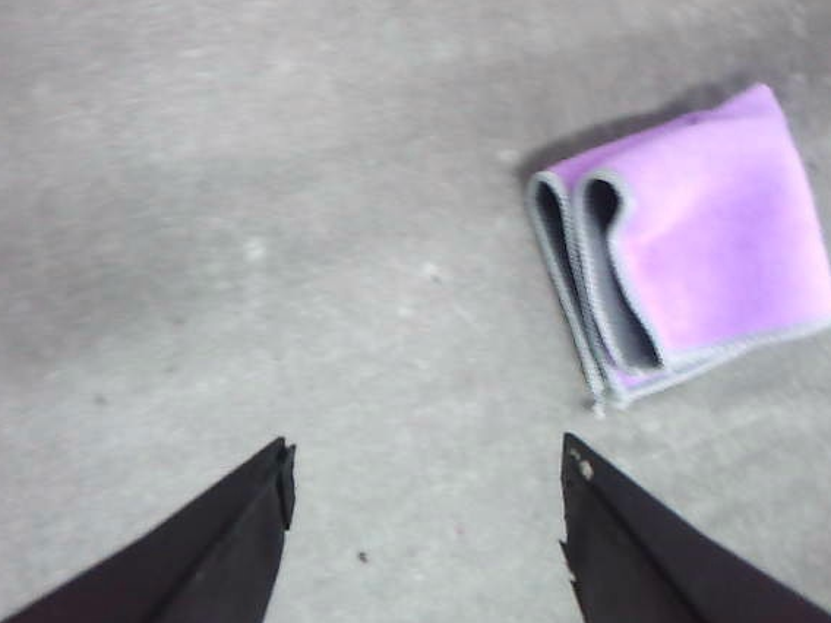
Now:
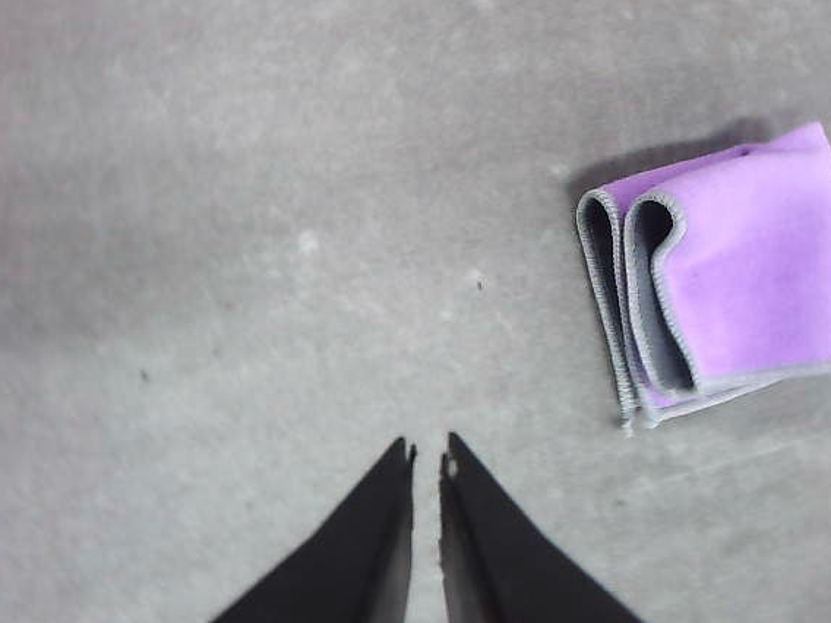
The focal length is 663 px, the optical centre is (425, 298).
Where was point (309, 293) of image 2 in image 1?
[261, 301]
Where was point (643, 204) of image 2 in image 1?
[588, 182]
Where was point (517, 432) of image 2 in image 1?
[485, 423]
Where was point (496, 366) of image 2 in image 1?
[459, 358]
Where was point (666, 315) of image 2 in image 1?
[625, 293]
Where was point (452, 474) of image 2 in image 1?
on the gripper
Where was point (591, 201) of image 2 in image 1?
[540, 183]
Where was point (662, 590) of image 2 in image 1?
hidden
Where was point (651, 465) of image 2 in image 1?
[627, 446]
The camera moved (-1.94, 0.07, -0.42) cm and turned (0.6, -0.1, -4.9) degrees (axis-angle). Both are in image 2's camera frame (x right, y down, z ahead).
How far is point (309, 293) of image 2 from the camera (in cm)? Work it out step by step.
In image 1: (261, 301)
Lens distortion: small
Without the rotation = (261, 301) rotated by (-0.6, 0.1, 4.9) degrees = (262, 294)
Parallax in x = 262 - 309 = -47 px
Pixels from centre = 262 - 425 = -163 px
Depth = (focal length * move right - pixels from centre * move ahead) / parallax = (663 * (-1.94) - (-163) * (-0.42)) / (-47) = (-1286.22 - 68.46) / (-47) = -1354.68 / (-47) = 28.8 cm
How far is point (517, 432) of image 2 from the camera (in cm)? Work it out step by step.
In image 1: (485, 423)
Lens distortion: small
Without the rotation = (485, 423) rotated by (-0.6, 0.1, 4.9) degrees = (475, 435)
Parallax in x = 475 - 517 = -42 px
Pixels from centre = 475 - 425 = 50 px
Depth = (focal length * move right - pixels from centre * move ahead) / parallax = (663 * (-1.94) - 50 * (-0.42)) / (-42) = (-1286.22 - (-21)) / (-42) = -1265.22 / (-42) = 30.1 cm
